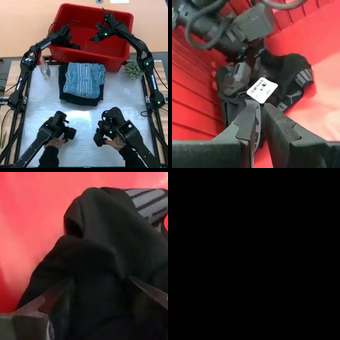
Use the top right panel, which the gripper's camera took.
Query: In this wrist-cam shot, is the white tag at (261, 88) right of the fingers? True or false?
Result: true
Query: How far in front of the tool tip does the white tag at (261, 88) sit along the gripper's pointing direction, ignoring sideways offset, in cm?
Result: approx. 14 centimeters
